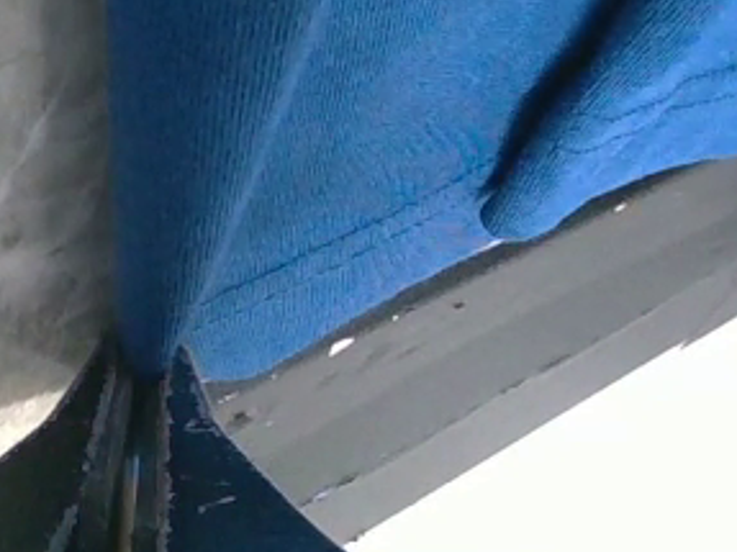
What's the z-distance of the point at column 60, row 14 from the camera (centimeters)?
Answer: around 9.4 cm
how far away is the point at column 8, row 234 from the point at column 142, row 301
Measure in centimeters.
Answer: around 1.9 cm
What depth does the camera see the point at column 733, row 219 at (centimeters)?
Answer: around 30.1 cm
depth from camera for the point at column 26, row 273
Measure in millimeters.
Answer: around 120 mm
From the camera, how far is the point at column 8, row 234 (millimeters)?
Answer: around 112 mm
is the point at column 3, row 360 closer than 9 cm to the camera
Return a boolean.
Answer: false
